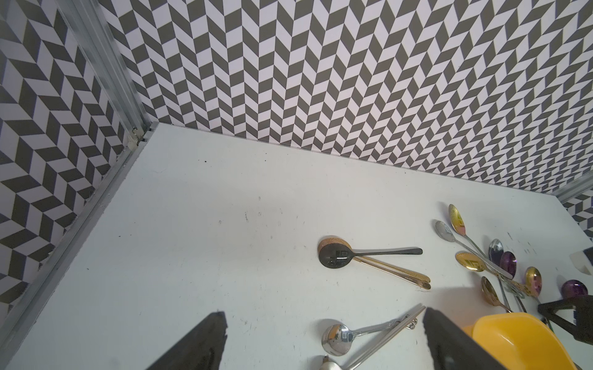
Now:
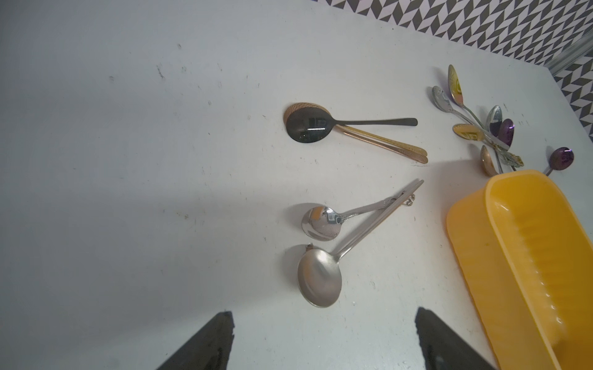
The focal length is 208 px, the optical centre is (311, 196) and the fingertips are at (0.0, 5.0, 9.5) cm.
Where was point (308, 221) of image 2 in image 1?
[326, 341]
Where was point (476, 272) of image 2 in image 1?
out of view
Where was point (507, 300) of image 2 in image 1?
out of view
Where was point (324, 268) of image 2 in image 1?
out of view
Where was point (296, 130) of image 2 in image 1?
[325, 258]
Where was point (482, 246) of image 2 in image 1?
out of view
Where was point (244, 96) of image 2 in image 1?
[293, 231]
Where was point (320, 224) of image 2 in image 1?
[335, 342]
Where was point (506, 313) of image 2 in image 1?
out of view
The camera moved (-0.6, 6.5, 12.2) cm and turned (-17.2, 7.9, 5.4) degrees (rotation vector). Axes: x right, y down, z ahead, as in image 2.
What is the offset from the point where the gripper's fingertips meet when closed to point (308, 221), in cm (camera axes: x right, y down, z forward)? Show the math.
In image 1: (326, 341)
Lens distortion: small, but non-square pixels can throw off triangulation
Depth: about 21.7 cm
Right of the camera = (x - centre x) * depth / focal length = (308 - 311) * 21.7 / 208 = -0.3 cm
Down from the camera = (y - centre y) * depth / focal length = (221 - 196) * 21.7 / 208 = 2.6 cm
Offset = (right, down, depth) - fingertips = (-0.3, 2.6, 21.7) - (0.0, 5.0, 9.5) = (-0.3, -2.4, 12.2) cm
Between the fingers? no
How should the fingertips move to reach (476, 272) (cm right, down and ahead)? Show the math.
In image 1: out of view, so can't triangulate
Depth: about 24.3 cm
Right of the camera: about 19.2 cm
Down from the camera: about 8.3 cm
Offset = (right, down, depth) - fingertips = (19.2, 8.3, 24.3) - (0.0, 5.0, 9.5) = (19.2, 3.3, 14.8) cm
Between the fingers? no
